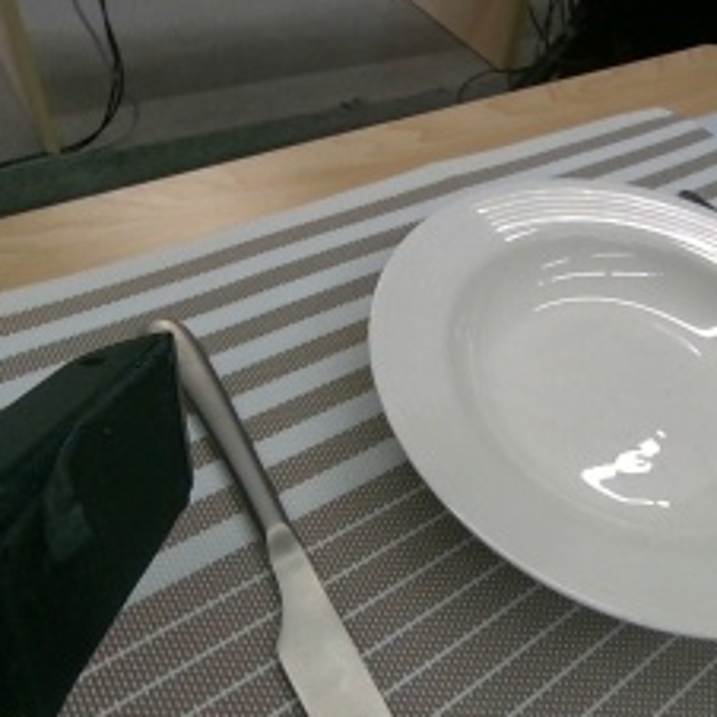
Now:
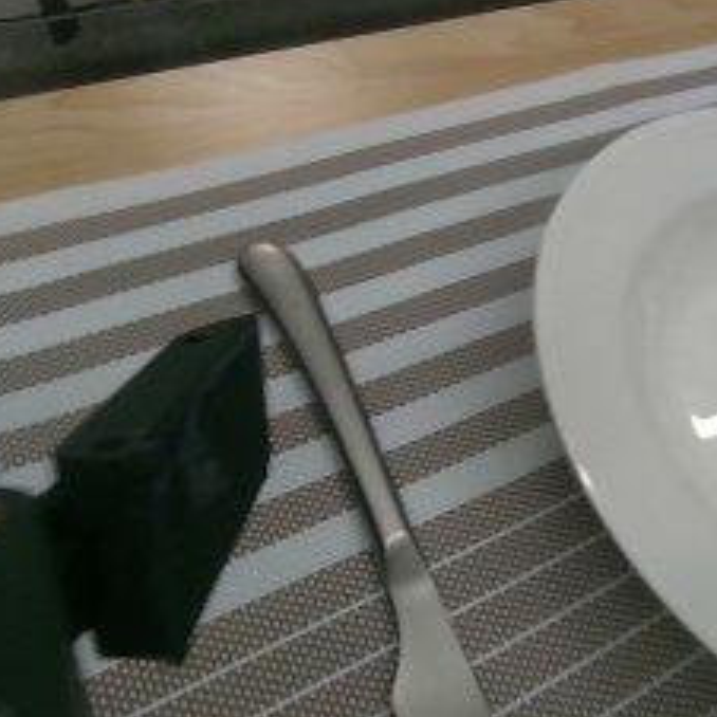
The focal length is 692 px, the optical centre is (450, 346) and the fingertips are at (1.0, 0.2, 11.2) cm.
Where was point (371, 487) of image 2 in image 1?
[256, 495]
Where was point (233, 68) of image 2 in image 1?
[134, 193]
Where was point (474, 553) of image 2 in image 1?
[342, 536]
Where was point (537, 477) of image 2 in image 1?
[392, 475]
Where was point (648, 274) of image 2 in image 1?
[464, 311]
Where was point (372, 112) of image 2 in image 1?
[251, 215]
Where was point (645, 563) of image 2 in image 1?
[481, 529]
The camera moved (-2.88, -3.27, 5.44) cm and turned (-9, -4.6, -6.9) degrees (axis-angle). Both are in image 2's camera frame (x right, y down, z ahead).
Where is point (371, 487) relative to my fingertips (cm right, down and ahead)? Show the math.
In image 1: (256, 495)
Lens distortion: small
With the camera's turn undone = (256, 495) rotated by (9, 4.6, 6.9) degrees = (308, 363)
Shift in y = 363 - 487 = -124 px
Pixels from centre = 363 - 346 = 17 px
Depth = (focal length * move down - pixels from centre * move ahead) / shift = (692 * (-3.27) - 17 * 5.44) / (-124) = (-2262.84 - 92.48) / (-124) = -2355.32 / (-124) = 19.0 cm
Right of the camera = (x - centre x) * depth / focal length = (371 - 450) * 19.0 / 692 = -2.2 cm
Down from the camera = (y - centre y) * depth / focal length = (487 - 346) * 19.0 / 692 = 3.9 cm
From the fingertips = (right, down, depth) - fingertips = (-2.2, 3.9, 19.0) - (1.0, 0.2, 11.2) = (-3.2, 3.7, 7.8) cm
Between the fingers? no
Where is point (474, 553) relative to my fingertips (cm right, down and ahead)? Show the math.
In image 1: (342, 536)
Lens distortion: small
With the camera's turn undone = (342, 536) rotated by (9, 4.6, 6.9) degrees = (386, 412)
Shift in y = 412 - 553 = -141 px
Pixels from centre = 412 - 346 = 66 px
Depth = (focal length * move down - pixels from centre * move ahead) / shift = (692 * (-3.27) - 66 * 5.44) / (-141) = (-2262.84 - 359.04) / (-141) = -2621.88 / (-141) = 18.6 cm
Right of the camera = (x - centre x) * depth / focal length = (474 - 450) * 18.6 / 692 = 0.6 cm
Down from the camera = (y - centre y) * depth / focal length = (553 - 346) * 18.6 / 692 = 5.6 cm
From the fingertips = (right, down, depth) - fingertips = (0.6, 5.6, 18.6) - (1.0, 0.2, 11.2) = (-0.4, 5.4, 7.4) cm
Between the fingers? no
